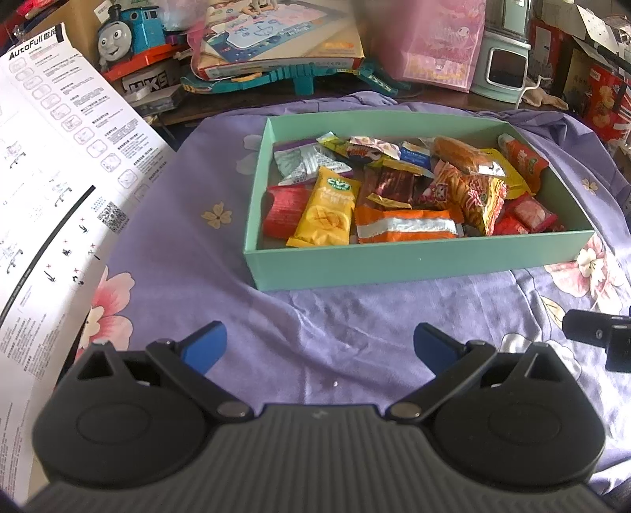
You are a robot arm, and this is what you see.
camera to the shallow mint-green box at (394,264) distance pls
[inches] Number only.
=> 9.5
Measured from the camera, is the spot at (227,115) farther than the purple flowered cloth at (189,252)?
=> Yes
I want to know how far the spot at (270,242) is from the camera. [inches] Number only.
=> 11.7
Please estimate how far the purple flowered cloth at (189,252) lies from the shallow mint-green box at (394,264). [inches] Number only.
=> 8.3
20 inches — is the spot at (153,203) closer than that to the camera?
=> Yes
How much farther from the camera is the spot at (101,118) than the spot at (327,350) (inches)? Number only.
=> 7.2
